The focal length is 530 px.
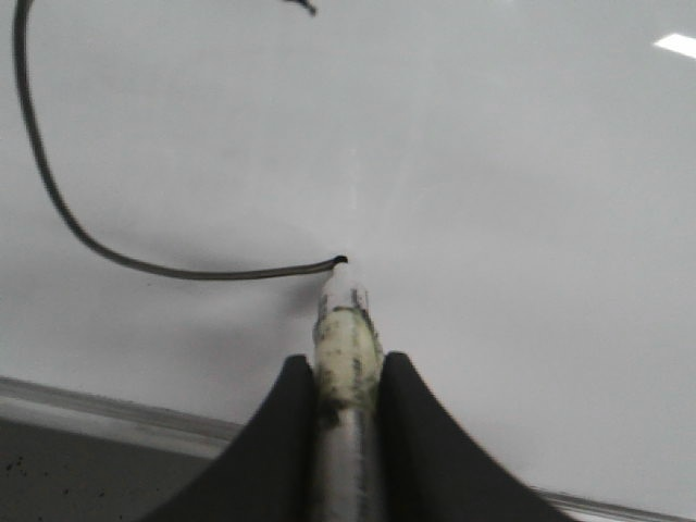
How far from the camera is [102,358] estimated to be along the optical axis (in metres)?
0.202

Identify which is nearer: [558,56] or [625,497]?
[558,56]

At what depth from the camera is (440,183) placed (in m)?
0.180

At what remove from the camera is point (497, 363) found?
0.673ft

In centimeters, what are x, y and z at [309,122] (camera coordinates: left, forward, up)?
(1.4, 17.0, 4.1)

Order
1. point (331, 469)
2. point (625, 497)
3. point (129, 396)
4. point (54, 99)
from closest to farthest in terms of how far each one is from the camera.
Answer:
point (331, 469) < point (54, 99) < point (129, 396) < point (625, 497)

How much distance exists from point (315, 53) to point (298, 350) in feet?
0.349

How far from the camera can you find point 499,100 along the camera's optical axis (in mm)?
173

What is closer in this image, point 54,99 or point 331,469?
point 331,469

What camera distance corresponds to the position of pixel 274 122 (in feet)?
0.556

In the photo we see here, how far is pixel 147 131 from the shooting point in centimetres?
16.7

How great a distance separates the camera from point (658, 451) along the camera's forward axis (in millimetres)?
229

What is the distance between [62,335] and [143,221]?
58mm

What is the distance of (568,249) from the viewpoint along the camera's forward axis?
0.628 ft

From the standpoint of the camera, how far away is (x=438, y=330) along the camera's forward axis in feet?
0.648

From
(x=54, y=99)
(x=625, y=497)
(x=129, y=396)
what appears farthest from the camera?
(x=625, y=497)

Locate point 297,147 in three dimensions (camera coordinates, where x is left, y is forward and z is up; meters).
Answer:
(0.018, 0.172, 0.033)

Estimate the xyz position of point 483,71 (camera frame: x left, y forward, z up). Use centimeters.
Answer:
(-4.1, 17.0, 5.7)

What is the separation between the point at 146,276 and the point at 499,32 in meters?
0.141

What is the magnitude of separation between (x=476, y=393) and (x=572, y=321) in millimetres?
46

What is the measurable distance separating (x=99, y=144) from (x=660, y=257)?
0.196m

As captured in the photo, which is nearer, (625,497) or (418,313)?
(418,313)

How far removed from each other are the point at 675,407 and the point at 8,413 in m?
0.267
